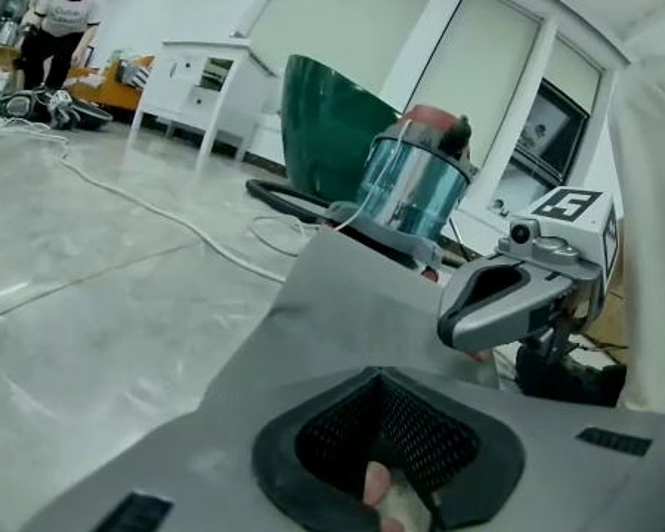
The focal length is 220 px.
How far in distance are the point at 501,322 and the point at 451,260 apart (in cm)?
95.1

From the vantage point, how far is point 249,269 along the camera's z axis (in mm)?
299

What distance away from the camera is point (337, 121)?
2.903 feet

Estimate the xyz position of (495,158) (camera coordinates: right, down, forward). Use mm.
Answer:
(1198, -821, 1298)

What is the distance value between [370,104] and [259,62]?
1064 mm

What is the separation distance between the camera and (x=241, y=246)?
0.36m

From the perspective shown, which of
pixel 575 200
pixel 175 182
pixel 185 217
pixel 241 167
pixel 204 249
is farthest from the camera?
pixel 241 167

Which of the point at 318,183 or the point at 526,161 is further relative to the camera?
the point at 526,161

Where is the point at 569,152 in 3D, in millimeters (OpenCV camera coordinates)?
(2162, -1081, 1226)

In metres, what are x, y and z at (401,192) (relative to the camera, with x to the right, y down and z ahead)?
(0.169, -0.186, 0.527)

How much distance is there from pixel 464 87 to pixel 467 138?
1663 millimetres

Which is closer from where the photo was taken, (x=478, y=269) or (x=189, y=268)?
(x=478, y=269)

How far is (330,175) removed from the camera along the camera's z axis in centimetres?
101.9

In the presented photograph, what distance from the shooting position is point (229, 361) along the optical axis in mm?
163

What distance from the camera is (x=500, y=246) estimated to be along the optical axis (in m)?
0.18

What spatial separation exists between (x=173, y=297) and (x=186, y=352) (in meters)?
0.07

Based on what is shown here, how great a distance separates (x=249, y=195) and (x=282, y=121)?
1.919 ft

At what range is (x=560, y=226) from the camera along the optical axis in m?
0.12

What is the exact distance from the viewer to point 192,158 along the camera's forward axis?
961mm

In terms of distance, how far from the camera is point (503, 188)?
1.55m

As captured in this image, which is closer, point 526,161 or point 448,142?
point 448,142

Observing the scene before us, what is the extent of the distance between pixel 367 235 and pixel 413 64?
1.63m

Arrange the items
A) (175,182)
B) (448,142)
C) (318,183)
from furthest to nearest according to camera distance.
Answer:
(318,183) → (175,182) → (448,142)
